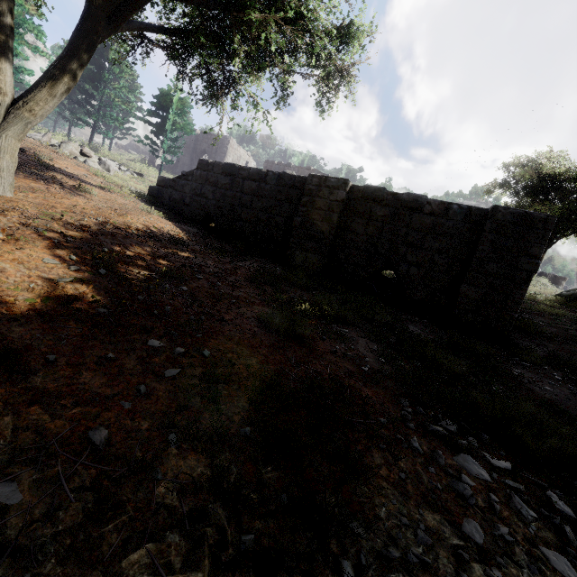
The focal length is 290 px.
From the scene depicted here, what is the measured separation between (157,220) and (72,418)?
7152 millimetres

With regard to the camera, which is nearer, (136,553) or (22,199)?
(136,553)

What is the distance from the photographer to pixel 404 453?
231 centimetres

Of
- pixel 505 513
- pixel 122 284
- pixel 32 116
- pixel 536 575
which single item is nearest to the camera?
pixel 536 575

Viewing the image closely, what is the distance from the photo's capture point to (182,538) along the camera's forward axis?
1.40m

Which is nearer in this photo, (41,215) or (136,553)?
(136,553)

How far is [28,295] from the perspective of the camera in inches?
105

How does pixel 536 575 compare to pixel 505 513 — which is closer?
pixel 536 575

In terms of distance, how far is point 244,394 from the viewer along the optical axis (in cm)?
257

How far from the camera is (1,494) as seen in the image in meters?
1.31

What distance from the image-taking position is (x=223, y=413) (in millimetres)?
2158

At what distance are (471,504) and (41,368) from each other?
330 centimetres

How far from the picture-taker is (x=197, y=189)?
1098 centimetres

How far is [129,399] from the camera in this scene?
2.07m

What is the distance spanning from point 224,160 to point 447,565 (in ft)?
118

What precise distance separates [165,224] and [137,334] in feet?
20.0

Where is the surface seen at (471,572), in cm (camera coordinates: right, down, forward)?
(108, 168, 170)

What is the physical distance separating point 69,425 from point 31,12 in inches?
1142

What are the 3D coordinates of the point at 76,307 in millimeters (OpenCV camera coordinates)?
(-2035, 186, 2766)

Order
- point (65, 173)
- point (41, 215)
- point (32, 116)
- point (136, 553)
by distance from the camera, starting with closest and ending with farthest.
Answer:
point (136, 553) < point (41, 215) < point (32, 116) < point (65, 173)

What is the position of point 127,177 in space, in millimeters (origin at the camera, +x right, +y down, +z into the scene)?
(-8315, -5753, 14906)

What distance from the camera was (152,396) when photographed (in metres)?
2.18

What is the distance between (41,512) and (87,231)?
178 inches
